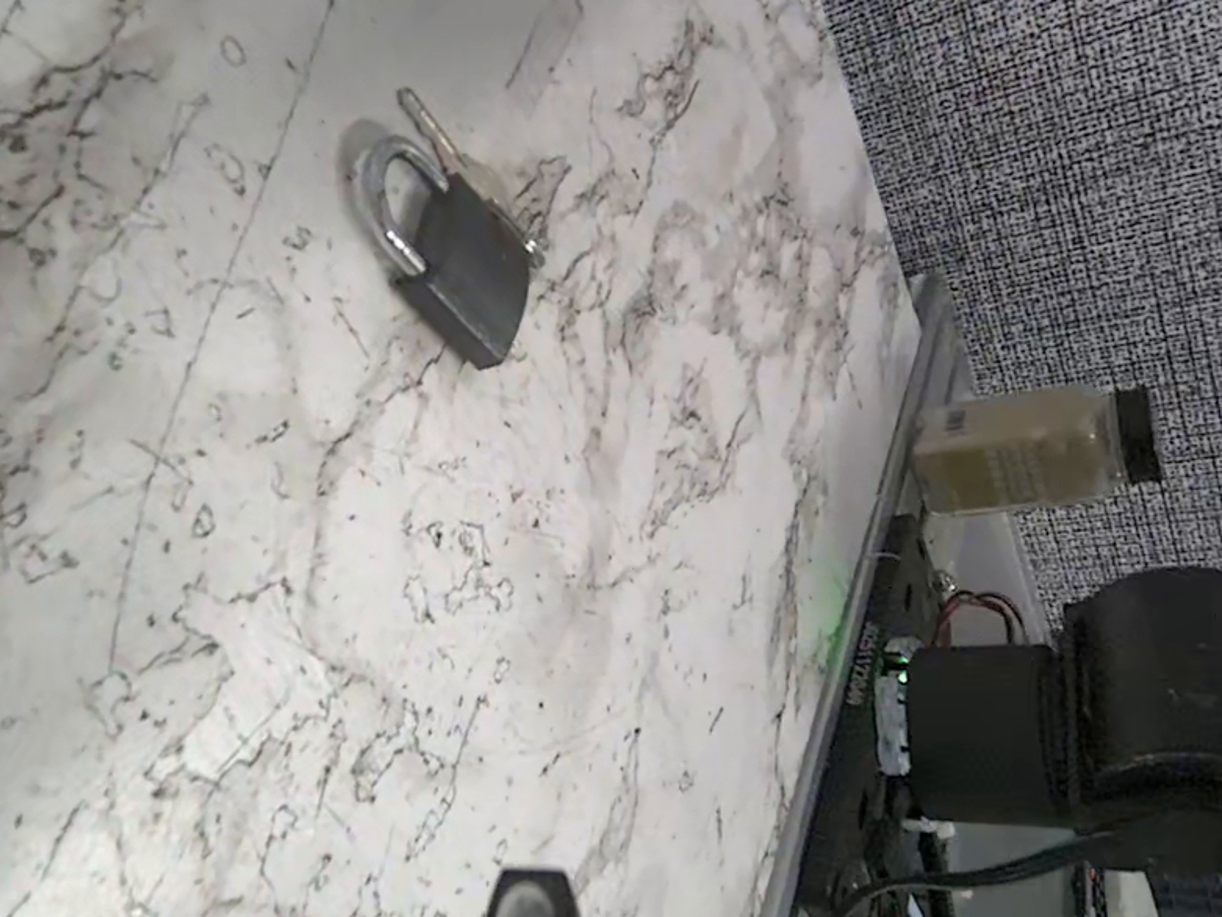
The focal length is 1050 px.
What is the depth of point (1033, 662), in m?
0.38
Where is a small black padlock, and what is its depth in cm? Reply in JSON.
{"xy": [467, 271], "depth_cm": 23.1}
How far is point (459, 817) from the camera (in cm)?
21.9
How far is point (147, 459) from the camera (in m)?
0.17
